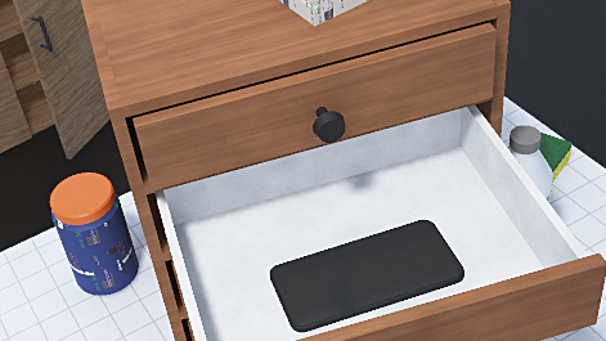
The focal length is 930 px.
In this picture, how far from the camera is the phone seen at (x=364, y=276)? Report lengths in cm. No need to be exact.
About 82 cm from the camera.
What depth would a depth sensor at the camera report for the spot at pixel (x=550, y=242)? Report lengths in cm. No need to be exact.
About 79 cm from the camera.
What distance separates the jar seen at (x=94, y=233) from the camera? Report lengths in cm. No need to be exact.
The jar seen at (x=94, y=233) sits about 101 cm away.
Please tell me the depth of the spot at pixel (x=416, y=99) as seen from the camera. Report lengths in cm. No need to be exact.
Depth: 82 cm.
